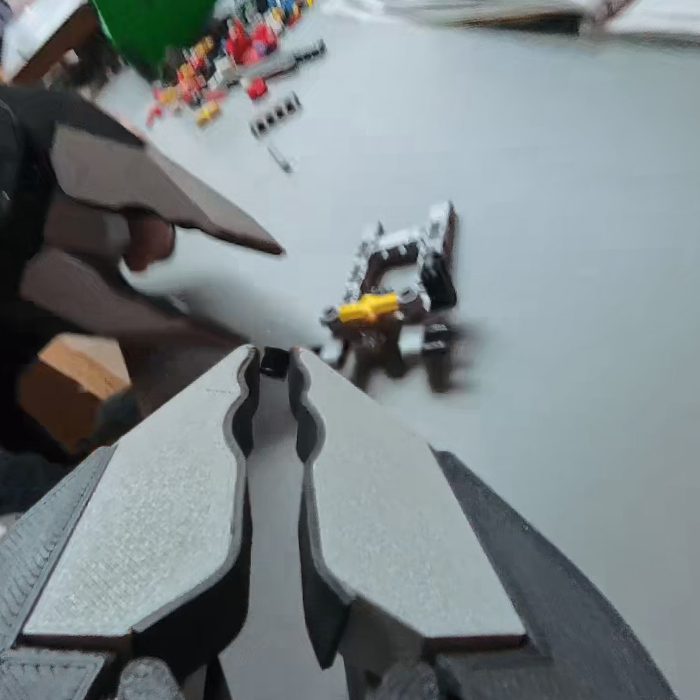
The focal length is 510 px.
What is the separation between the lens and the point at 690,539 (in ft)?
0.43

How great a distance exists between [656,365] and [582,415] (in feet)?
0.08

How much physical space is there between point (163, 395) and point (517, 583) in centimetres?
22.6

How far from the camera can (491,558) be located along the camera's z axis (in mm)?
76

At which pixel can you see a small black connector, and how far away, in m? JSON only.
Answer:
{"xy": [274, 361], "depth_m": 0.149}

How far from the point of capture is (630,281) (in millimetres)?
181

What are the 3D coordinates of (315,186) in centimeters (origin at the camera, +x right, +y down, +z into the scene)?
(-2.4, -9.2, 30.5)

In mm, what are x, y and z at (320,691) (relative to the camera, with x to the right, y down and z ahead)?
(-10, 104, 143)

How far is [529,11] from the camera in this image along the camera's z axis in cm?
28.0

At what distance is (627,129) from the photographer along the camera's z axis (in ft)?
0.72

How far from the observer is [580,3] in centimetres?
25.5

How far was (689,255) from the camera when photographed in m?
0.18

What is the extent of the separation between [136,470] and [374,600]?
1.83 inches

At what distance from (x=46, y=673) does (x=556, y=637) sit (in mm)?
63

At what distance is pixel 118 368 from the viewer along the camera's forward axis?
1.58m
